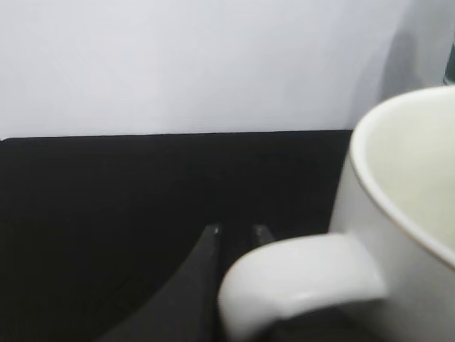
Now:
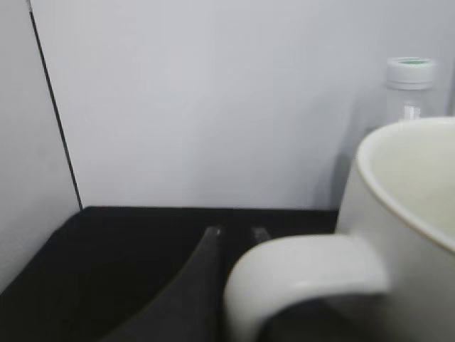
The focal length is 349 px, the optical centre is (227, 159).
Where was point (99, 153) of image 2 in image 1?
[11, 44]
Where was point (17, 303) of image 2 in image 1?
out of view
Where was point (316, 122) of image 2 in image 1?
out of view
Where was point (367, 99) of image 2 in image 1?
out of view
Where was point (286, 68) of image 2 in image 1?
out of view
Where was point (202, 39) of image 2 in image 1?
out of view
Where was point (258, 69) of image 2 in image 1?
out of view
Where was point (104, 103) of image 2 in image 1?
out of view
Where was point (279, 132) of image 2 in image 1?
out of view
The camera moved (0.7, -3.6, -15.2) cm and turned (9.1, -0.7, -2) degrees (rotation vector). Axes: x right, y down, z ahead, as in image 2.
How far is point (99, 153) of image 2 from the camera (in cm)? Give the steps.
Match in image 1: (11, 44)
Lens distortion: small
Without the rotation = (11, 44) rotated by (-9.1, 0.7, 2) degrees = (28, 97)
Shift in x = 28 - 99 = -71 px
Pixels from centre = 28 - 227 = -199 px
Depth = (focal length * move right - pixels from centre * move ahead) / shift = (349 * 0.7 - (-199) * (-15.2)) / (-71) = (244.3 - 3024.8) / (-71) = -2780.5 / (-71) = 39.2 cm
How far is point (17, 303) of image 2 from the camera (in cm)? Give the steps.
Match in image 1: out of view, so can't triangulate
Depth by eye ~ 28.4 cm
